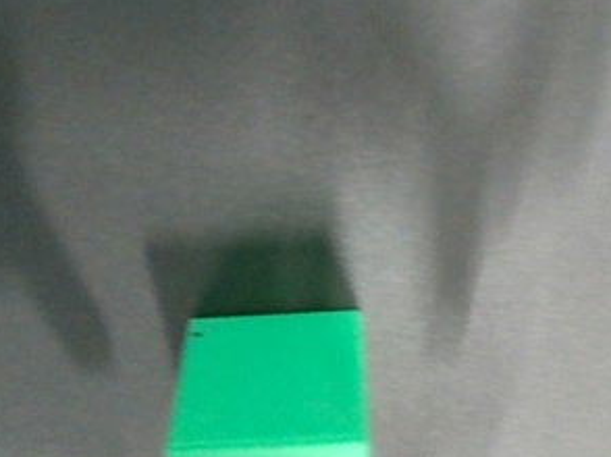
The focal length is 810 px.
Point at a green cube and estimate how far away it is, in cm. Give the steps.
Pixel: (267, 433)
Endpoints: (168, 444), (369, 433)
Span in pixels = √((369 - 168)² + (444 - 433)²) = 201 px
Real span ≈ 3.3 cm
Depth = focal length · real span / span in pixels = 810 · 3.3 / 201 = 13.3 cm
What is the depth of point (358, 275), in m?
0.160
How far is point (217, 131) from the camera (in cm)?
13.9
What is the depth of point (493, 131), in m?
0.140
